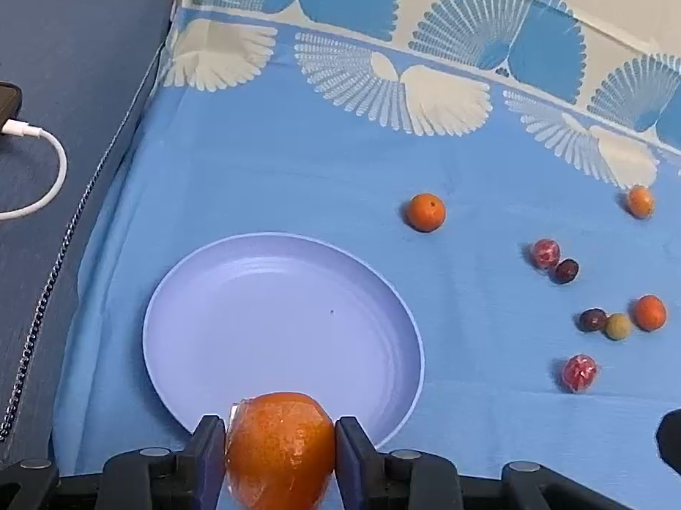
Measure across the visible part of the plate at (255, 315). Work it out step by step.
Actual size ≈ 20.7 cm
Edge pixels: (144, 323), (423, 348)
Size in pixels = √((423 − 144)² + (348 − 323)²) = 280 px
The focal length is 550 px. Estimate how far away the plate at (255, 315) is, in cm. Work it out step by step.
Depth = focal length × actual size ÷ size in pixels = 550 × 20.7 ÷ 280 = 40.7 cm
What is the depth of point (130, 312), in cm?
39.6
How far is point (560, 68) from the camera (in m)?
0.69
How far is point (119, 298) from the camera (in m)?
0.40
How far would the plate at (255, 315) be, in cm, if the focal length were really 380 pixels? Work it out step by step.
Depth = focal length × actual size ÷ size in pixels = 380 × 20.7 ÷ 280 = 28.1 cm
